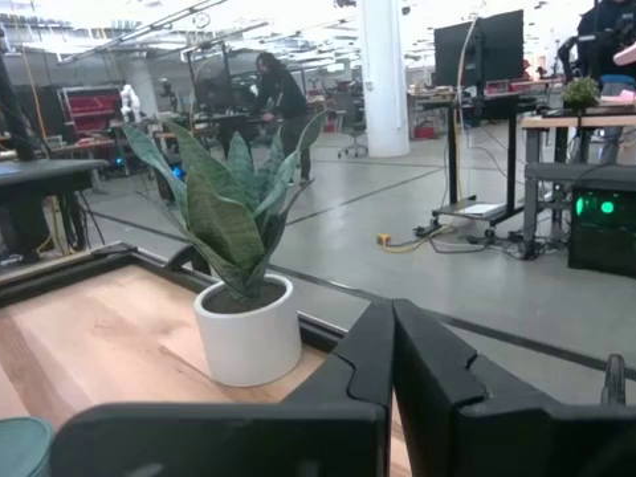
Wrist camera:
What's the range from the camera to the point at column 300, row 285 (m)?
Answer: about 2.69 metres
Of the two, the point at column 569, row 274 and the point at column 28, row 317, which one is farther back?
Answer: the point at column 569, row 274
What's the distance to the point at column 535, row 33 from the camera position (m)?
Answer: about 3.60 metres
